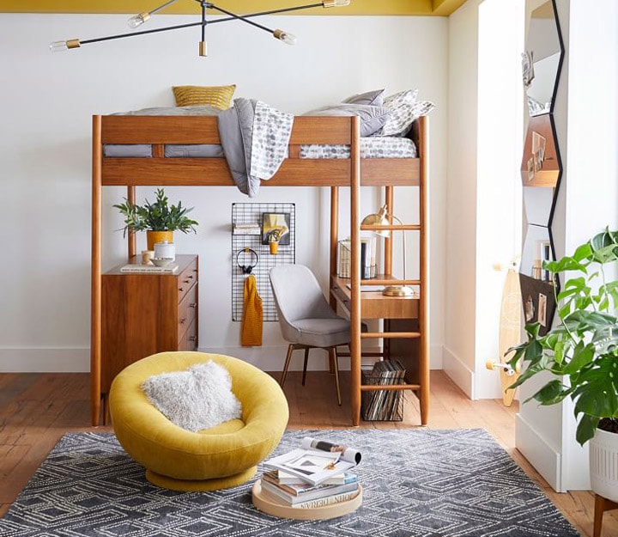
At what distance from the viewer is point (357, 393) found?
461cm

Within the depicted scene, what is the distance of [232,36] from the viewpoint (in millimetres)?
5859

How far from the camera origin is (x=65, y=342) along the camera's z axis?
5.98 meters

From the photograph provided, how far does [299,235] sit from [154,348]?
70.7 inches

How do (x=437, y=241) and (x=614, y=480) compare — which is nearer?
(x=614, y=480)

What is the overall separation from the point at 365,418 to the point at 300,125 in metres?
1.71

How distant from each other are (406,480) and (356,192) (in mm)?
1606

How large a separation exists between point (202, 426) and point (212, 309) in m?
2.47

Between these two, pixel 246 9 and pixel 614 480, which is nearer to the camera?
pixel 614 480

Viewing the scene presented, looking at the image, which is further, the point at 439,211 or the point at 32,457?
the point at 439,211

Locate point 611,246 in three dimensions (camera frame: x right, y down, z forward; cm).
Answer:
(111, -8, 304)

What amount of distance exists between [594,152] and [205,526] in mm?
2228

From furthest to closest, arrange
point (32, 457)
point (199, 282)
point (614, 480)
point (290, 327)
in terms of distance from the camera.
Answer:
point (199, 282)
point (290, 327)
point (32, 457)
point (614, 480)

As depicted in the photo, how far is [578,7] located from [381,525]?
227 cm

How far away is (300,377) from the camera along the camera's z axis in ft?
19.3

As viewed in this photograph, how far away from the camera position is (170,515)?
329 centimetres

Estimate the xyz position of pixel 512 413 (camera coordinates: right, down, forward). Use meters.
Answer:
(1.21, 0.86, 4.91)

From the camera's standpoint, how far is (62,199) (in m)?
5.88

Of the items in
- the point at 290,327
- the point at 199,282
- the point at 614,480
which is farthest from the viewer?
the point at 199,282

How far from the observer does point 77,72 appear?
5.82m

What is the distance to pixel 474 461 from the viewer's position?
397 cm

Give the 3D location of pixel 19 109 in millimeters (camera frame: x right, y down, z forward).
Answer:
(-2038, -1117, 5809)

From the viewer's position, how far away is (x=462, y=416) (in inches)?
191
